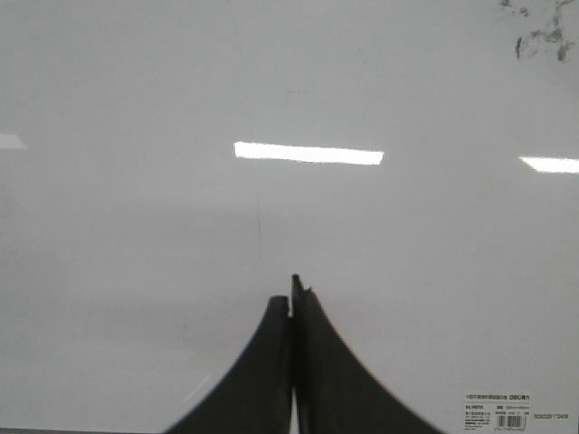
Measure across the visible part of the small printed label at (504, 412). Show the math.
Actual span ≈ 5.0 cm
Edges: (464, 412), (530, 412)
Span in the image = 530 - 464 = 66 px
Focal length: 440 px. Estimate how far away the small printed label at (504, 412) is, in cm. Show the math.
Distance from the camera = focal length * actual span / span in the image = 440 * 5.0 / 66 = 33.3 cm
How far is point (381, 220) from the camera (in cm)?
31.8
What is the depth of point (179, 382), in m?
0.321
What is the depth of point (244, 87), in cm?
30.9
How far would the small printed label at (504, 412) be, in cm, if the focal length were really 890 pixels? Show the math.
Distance from the camera = focal length * actual span / span in the image = 890 * 5.0 / 66 = 67.4 cm
